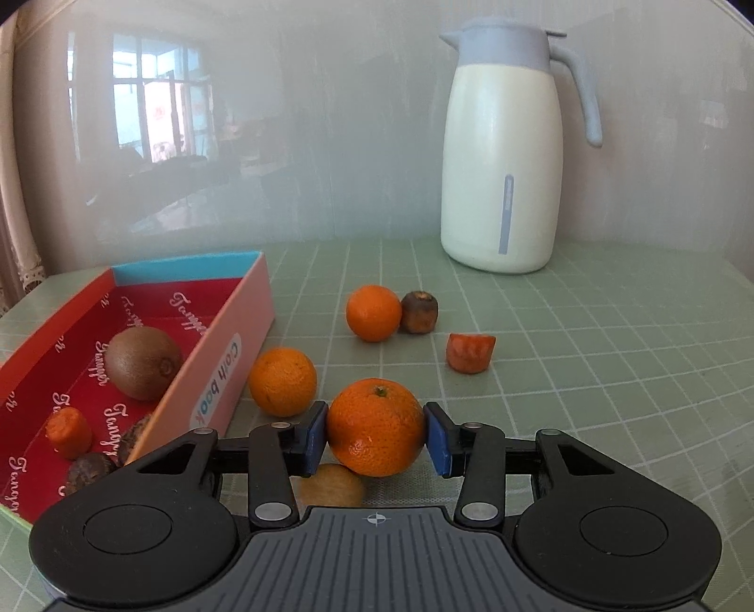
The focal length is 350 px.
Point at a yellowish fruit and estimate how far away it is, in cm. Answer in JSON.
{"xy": [330, 490], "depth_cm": 12.2}
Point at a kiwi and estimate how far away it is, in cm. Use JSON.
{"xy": [143, 363], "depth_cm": 17.7}
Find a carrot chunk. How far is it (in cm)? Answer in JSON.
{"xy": [470, 352], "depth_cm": 20.7}
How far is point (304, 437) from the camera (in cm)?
10.2
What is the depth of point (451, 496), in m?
0.145
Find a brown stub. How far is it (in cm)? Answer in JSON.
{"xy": [420, 312], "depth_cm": 24.5}
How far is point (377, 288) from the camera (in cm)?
24.1
